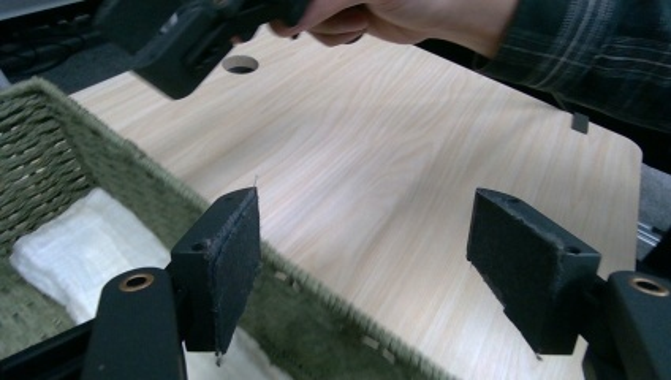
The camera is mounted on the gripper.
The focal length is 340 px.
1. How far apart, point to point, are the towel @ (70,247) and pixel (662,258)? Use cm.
Straight line: 73.5 cm.
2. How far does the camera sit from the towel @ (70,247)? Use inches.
10.1 in or so.
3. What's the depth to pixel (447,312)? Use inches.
Looks like 11.1 in.
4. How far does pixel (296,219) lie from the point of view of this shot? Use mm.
Around 321 mm.
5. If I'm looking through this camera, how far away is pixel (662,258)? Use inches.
The depth is 20.0 in.
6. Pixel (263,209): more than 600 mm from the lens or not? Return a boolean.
False
